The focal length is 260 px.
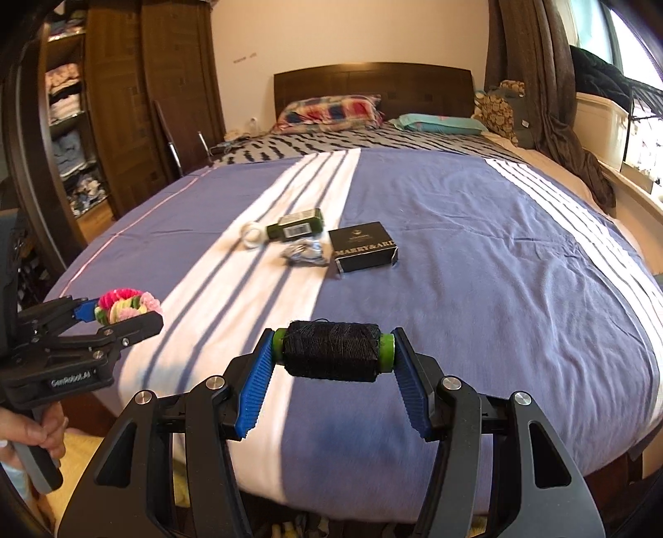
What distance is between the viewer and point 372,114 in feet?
4.105

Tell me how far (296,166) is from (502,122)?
1.334m

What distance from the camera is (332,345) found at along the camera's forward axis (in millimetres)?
100

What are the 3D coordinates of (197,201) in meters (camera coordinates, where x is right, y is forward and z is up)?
(-0.349, 0.584, 0.185)

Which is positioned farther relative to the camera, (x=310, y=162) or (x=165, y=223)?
(x=310, y=162)

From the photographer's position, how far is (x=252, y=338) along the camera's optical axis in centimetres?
21.7

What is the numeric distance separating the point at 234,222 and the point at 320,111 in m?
1.247

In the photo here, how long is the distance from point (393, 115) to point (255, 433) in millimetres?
1888

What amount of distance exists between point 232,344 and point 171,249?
11.12 inches

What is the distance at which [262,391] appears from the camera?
8.7 cm

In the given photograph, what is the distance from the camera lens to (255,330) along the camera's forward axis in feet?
0.739

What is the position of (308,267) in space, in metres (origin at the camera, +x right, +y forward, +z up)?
(-0.027, 0.301, 0.006)

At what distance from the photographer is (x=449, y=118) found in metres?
1.195

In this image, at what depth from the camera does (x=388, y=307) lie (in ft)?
0.756

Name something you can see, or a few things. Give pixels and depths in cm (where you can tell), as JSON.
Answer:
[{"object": "bedspread", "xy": [476, 265], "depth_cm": 26.5}, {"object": "black thread spool", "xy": [332, 351]}]

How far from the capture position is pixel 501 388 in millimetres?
149

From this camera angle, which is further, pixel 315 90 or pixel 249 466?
pixel 315 90

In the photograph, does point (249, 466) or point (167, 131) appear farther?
point (167, 131)
